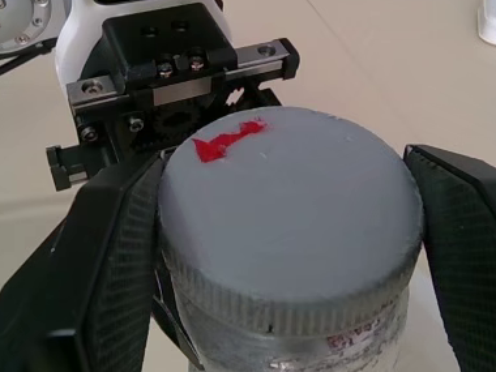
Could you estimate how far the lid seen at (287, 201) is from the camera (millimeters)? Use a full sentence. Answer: The z-distance from the camera to the lid seen at (287, 201) is 91 mm.
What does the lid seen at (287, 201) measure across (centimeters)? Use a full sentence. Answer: Edge to edge, the lid seen at (287, 201) spans 4.5 cm.
